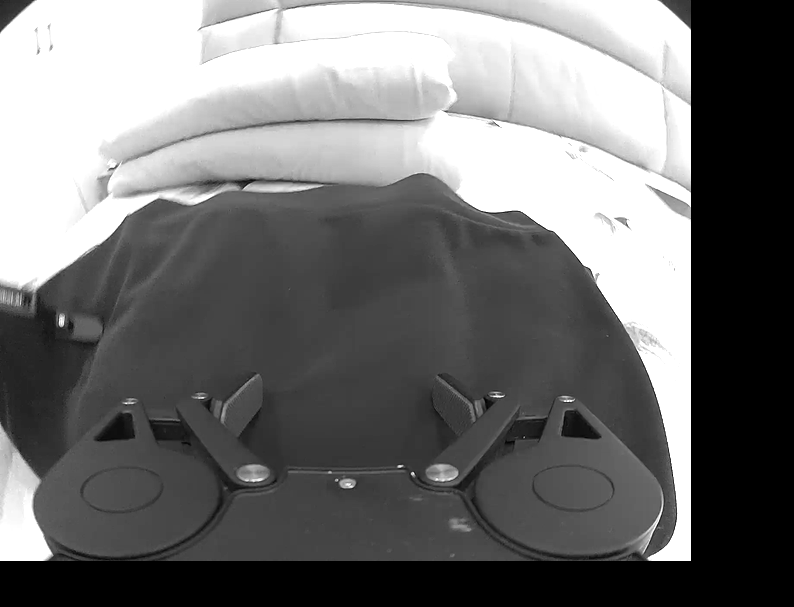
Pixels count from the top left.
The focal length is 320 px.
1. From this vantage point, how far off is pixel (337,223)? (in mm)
221 millimeters
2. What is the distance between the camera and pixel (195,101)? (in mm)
333 millimeters
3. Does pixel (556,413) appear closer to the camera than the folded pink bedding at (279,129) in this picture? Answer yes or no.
yes
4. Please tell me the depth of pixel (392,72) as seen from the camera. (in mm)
300 millimeters
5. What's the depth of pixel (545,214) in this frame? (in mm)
362 millimeters
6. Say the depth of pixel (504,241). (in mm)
225 millimeters
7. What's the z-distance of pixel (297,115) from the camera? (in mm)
352 millimeters
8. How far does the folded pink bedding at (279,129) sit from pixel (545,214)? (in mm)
368 millimeters
